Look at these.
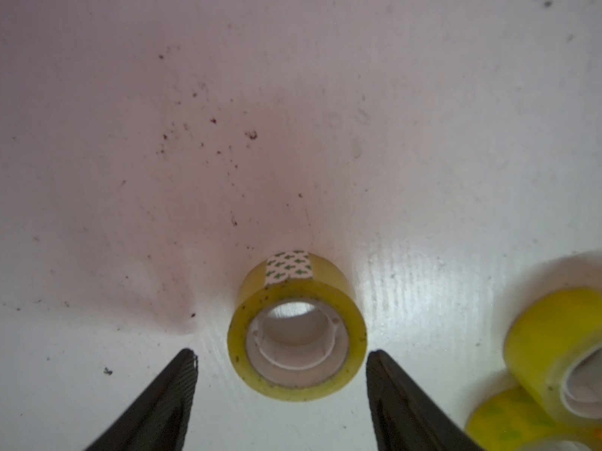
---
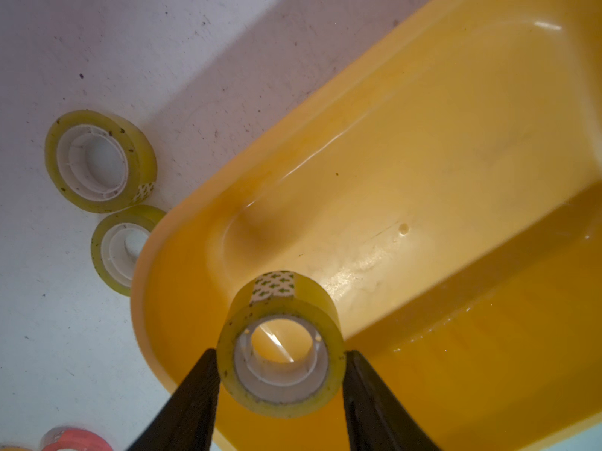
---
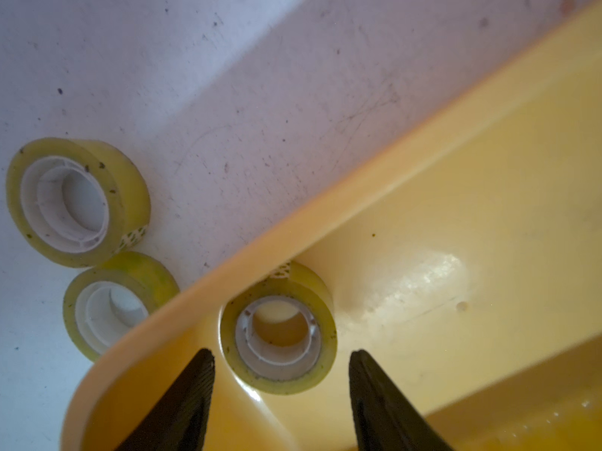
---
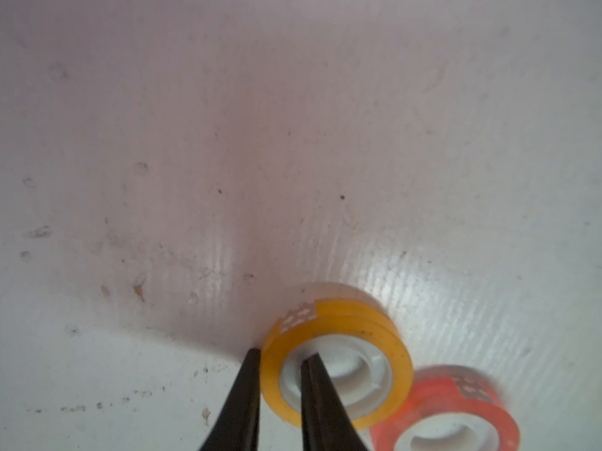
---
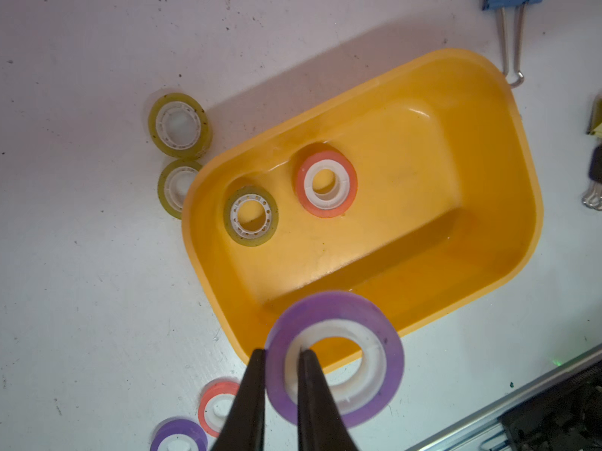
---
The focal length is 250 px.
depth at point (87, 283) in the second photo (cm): 15
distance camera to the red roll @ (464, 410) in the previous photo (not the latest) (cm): 10
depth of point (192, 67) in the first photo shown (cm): 7
